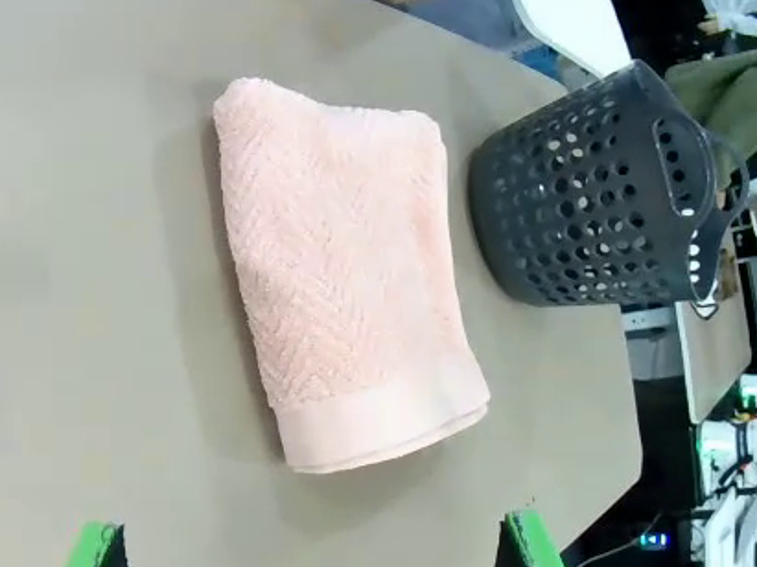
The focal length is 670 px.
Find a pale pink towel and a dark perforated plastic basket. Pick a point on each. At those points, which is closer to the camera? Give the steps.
Pale pink towel: at (336, 190), depth ≈ 42.0 cm
Dark perforated plastic basket: at (593, 208), depth ≈ 54.1 cm
Compare the depths: 42.0 < 54.1
Answer: pale pink towel
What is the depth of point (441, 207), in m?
0.499
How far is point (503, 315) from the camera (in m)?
0.666
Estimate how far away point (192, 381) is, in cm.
39.6
